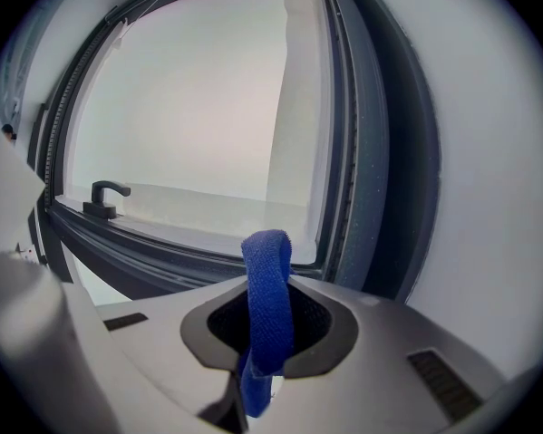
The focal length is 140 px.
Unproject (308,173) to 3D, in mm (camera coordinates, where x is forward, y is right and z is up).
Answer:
(155, 44, 52)

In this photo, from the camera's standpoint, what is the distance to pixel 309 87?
5.05 inches

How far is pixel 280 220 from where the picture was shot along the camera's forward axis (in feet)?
0.566

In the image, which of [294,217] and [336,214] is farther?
[294,217]

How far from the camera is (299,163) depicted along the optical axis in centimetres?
15.5

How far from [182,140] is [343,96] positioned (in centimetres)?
20.8

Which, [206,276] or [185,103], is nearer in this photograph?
[206,276]

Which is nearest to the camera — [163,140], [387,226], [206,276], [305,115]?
[387,226]

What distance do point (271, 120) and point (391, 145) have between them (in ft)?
0.451

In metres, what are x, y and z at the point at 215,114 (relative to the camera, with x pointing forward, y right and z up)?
(0.152, -0.077, 0.140)

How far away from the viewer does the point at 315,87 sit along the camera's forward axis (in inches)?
5.04

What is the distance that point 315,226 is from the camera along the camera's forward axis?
0.139m

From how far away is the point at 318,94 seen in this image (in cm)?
13.3

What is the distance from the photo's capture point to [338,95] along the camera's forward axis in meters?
0.101

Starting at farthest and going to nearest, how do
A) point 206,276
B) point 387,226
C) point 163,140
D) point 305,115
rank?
point 163,140 → point 305,115 → point 206,276 → point 387,226

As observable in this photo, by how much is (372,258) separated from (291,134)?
15.5 cm

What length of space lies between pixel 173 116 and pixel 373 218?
280 millimetres

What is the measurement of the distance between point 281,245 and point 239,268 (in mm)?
63

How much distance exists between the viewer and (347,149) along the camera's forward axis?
0.097 meters

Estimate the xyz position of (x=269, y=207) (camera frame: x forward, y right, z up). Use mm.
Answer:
(171, -2, 13)

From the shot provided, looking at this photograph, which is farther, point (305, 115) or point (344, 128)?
point (305, 115)

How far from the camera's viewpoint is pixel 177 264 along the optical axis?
0.391ft

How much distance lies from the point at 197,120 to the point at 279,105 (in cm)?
11.6
